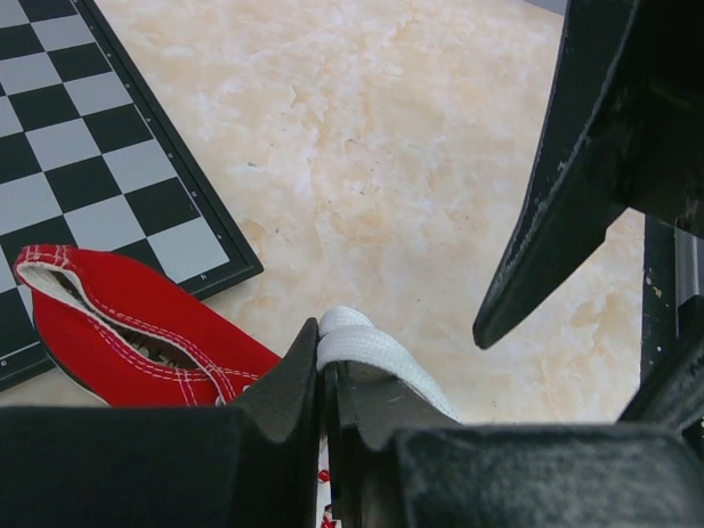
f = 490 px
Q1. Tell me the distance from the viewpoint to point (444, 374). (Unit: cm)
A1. 30.6 cm

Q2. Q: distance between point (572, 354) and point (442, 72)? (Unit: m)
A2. 0.279 m

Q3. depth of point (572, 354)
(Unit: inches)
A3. 13.1 in

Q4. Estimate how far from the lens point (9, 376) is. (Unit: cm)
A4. 23.1 cm

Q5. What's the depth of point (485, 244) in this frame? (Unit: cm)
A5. 36.7 cm

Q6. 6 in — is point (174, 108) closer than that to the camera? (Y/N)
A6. N

